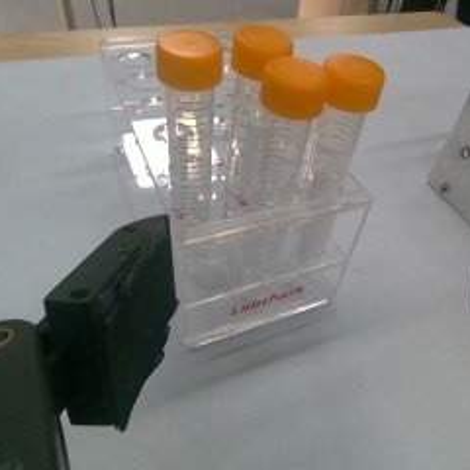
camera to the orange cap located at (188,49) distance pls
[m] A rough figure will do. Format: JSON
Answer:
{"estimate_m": 0.13}
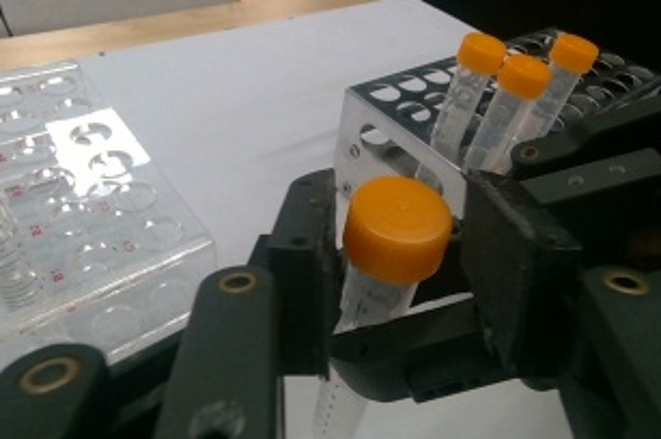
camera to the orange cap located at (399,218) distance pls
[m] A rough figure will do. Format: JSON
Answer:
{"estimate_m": 0.10}
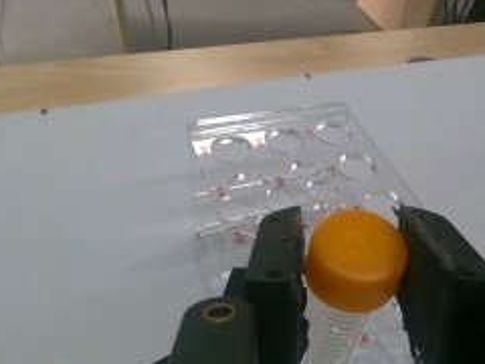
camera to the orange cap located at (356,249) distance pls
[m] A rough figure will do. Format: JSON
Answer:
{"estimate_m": 0.08}
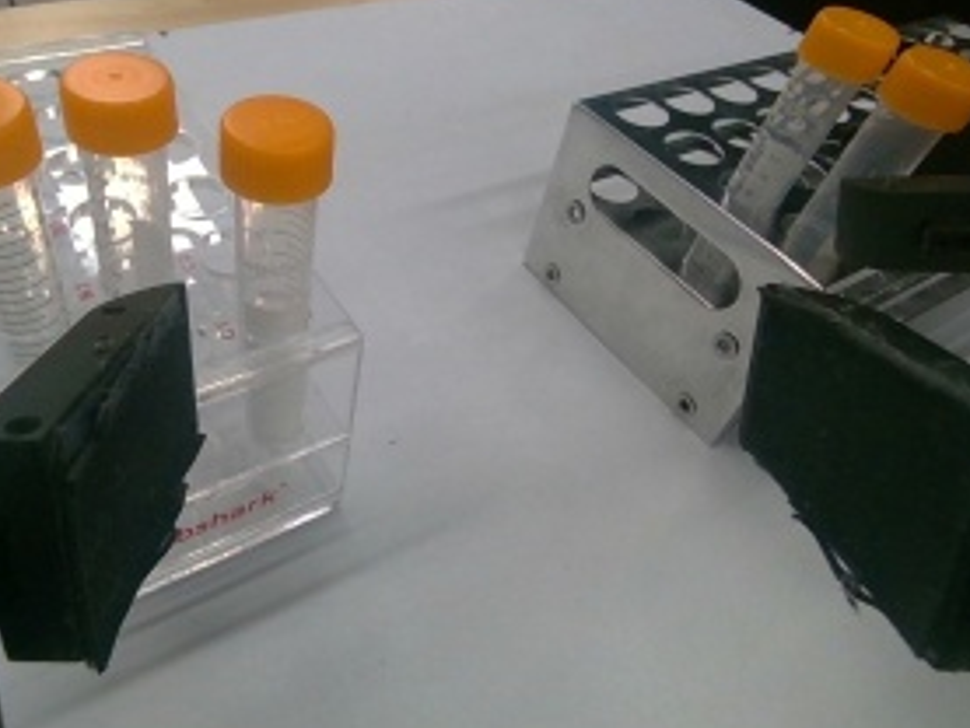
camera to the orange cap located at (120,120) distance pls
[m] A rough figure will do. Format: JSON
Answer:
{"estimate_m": 0.14}
